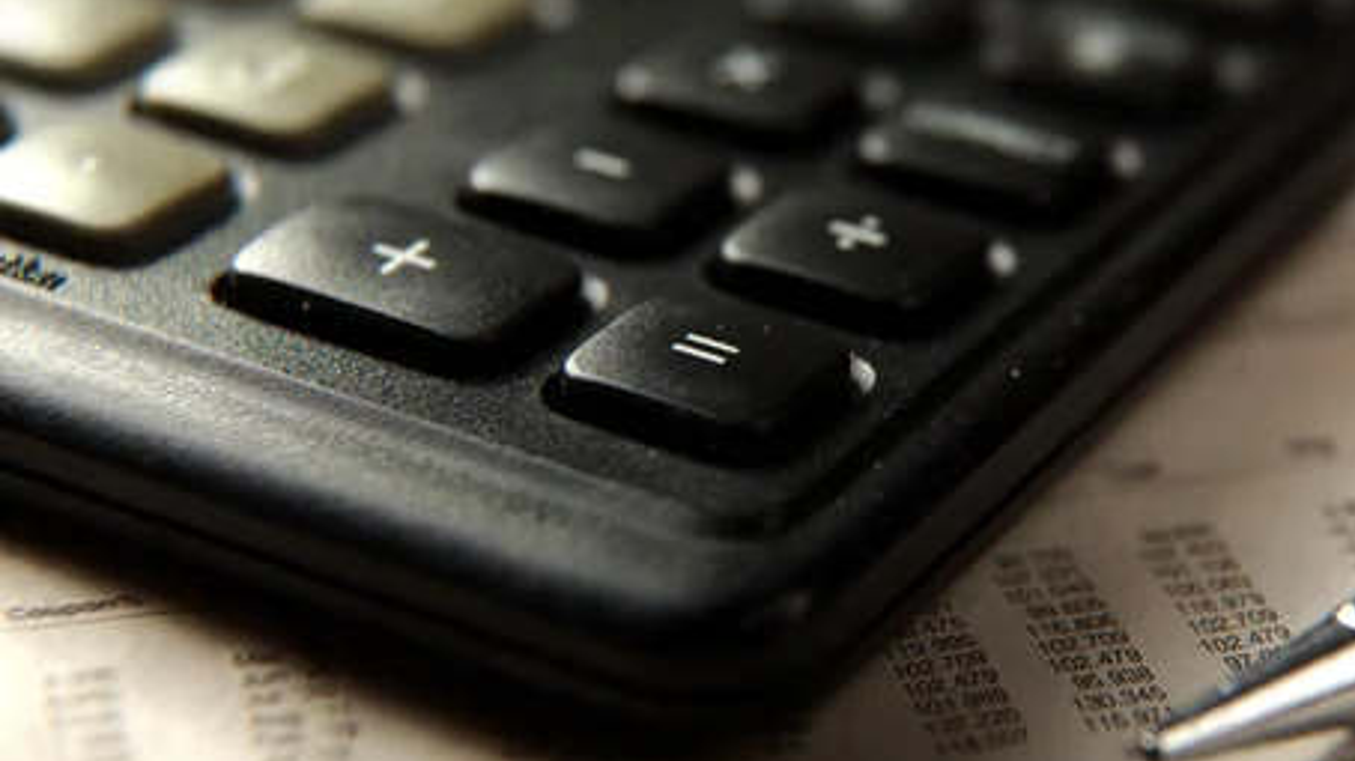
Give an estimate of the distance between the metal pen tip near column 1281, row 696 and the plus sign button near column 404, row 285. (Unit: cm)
4.4 cm

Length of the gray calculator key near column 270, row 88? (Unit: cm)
1.2 cm

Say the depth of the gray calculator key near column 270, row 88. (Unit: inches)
6.4 in

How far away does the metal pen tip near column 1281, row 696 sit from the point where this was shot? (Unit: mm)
136 mm

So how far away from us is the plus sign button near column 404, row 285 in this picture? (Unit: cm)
14.8 cm

